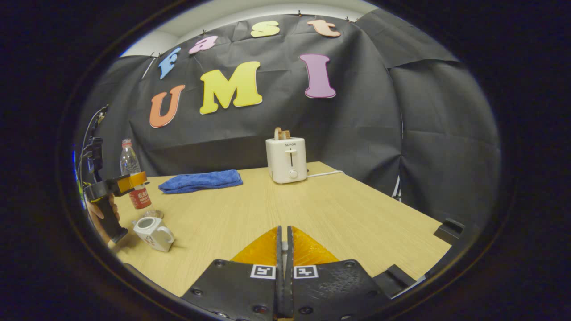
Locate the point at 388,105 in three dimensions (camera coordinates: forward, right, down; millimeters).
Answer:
(523, 535, -394)

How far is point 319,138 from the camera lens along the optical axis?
0.665m

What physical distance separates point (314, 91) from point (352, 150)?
363 millimetres

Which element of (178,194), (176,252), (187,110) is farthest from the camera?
(187,110)

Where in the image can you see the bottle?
(141, 198)

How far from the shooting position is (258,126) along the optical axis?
633mm

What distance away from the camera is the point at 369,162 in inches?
25.15

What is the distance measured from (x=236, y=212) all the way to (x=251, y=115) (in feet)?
1.672

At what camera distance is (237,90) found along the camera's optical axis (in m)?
0.580

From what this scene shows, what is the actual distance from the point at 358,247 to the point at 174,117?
0.971 metres

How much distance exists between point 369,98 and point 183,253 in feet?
2.930

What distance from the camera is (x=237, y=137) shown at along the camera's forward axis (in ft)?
2.121

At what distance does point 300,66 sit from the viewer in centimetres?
52.5

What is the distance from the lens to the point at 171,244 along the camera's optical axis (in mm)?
171

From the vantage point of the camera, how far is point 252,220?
271 millimetres

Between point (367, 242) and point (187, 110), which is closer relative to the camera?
point (367, 242)

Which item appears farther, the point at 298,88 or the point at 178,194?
the point at 298,88

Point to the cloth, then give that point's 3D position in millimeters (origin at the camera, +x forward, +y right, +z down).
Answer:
(200, 180), at (482, -298, 27)

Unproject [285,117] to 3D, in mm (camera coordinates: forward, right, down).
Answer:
(619, 14, -290)

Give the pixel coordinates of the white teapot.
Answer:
(152,232)
